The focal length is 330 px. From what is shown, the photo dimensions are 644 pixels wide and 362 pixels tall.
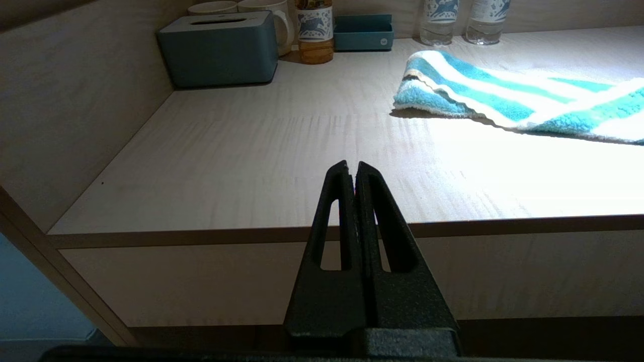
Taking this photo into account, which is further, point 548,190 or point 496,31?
point 496,31

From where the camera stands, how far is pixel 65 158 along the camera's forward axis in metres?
0.316

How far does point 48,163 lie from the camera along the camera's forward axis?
29.6 centimetres

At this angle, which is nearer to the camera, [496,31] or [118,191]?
[118,191]

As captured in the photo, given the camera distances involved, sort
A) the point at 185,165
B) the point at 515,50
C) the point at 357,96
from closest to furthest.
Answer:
the point at 185,165, the point at 357,96, the point at 515,50

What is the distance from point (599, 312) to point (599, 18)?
613 millimetres

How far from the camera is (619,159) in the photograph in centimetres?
33.0

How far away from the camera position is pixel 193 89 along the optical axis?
0.539m

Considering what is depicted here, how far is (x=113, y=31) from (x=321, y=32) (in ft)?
1.031

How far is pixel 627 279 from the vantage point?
32.1 centimetres

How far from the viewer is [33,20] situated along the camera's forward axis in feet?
0.946

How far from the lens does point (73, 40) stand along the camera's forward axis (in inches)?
12.97

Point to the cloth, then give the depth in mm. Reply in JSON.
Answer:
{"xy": [508, 98], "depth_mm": 403}

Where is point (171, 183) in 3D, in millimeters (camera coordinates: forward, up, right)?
(342, 1, -158)

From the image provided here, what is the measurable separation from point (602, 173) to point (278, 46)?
52.0cm

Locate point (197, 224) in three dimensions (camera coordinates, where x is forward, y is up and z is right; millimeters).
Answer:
(291, -36, -111)

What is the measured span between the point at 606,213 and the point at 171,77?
0.584 meters

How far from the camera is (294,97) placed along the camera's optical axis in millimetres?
490
